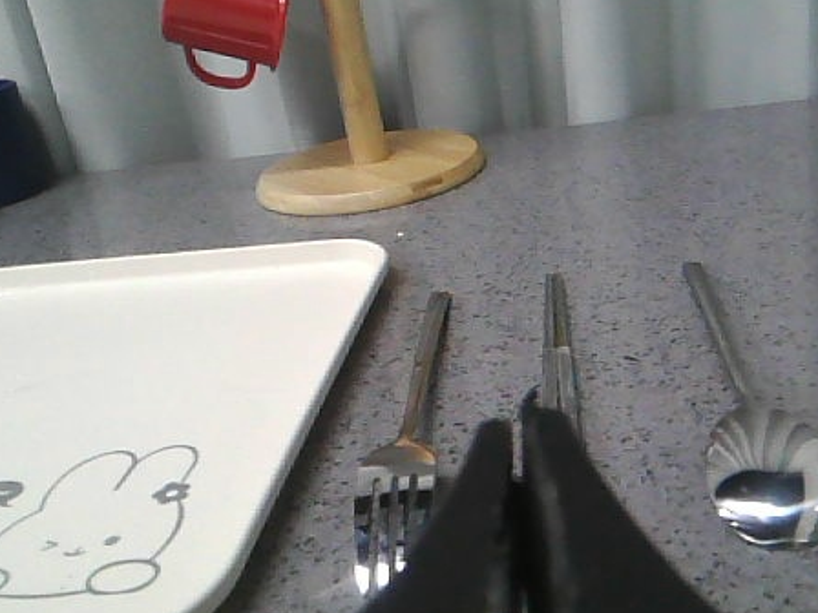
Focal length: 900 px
**Which direction should the fork handle at [437, 303] be nudged, left or right, to bring it sideways toward the spoon at [775, 475] in the picture?**
Right

**Cutting the photo along a vertical line between the spoon at [775, 475] and the fork handle at [437, 303], which half, right or left, would the spoon at [775, 475] end up in?**
Right

**If your eyes travel up the frame, which of the spoon at [775, 475] or the fork handle at [437, 303] is the final one they meet?**
The fork handle

**If an editor dragged the two together until they overlapped, respecting occlusion by depth, which of the spoon at [775, 475] or the fork handle at [437, 303] would get covered?**
The fork handle

